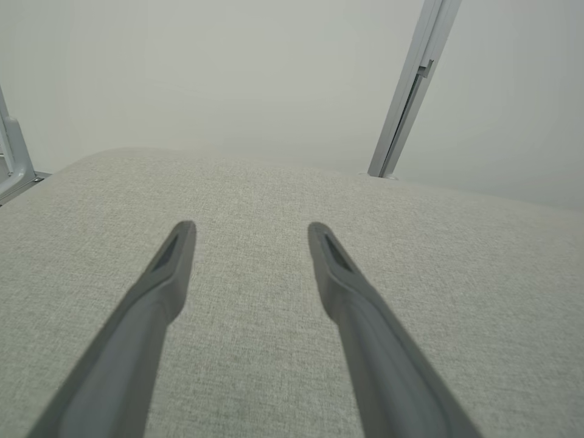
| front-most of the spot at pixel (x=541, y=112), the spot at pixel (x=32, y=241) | the spot at pixel (x=32, y=241) |
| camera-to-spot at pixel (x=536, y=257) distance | 31.1 cm |
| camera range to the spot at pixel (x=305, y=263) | 25.1 cm |
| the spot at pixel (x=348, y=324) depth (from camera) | 7.5 cm |
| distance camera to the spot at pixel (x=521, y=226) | 36.3 cm |
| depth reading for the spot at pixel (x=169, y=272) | 7.8 cm |
